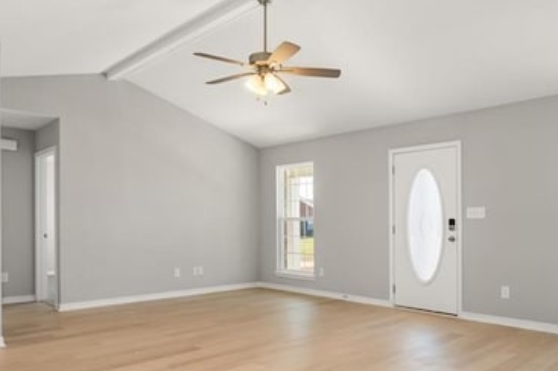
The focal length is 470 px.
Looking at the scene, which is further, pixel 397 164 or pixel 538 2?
pixel 397 164

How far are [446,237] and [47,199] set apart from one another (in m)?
5.54

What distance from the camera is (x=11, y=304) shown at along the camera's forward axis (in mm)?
6798

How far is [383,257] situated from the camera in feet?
20.8

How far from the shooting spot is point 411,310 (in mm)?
5807

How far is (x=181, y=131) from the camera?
7558mm

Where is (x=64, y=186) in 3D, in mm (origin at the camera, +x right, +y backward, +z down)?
(-2752, -6458, 46)

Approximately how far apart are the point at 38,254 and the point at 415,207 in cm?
543

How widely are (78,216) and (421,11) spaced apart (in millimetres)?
4965

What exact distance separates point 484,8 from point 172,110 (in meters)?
4.97

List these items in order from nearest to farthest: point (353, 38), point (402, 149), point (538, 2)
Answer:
point (538, 2) → point (353, 38) → point (402, 149)

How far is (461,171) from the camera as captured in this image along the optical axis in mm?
5507

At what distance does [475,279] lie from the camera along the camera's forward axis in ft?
17.2

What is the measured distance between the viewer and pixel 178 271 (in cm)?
735

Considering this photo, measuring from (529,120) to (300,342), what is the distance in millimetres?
3382

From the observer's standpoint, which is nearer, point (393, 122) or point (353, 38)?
point (353, 38)

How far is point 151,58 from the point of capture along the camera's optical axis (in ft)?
19.0

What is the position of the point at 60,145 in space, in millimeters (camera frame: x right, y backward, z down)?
(-2787, -6474, -481)

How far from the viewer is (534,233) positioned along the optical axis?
476cm

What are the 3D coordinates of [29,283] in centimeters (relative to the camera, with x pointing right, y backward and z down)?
(-361, -716, 147)

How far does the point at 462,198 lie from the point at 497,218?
503mm

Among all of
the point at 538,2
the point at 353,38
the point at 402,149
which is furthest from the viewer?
the point at 402,149

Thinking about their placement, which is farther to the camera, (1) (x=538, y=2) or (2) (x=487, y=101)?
(2) (x=487, y=101)
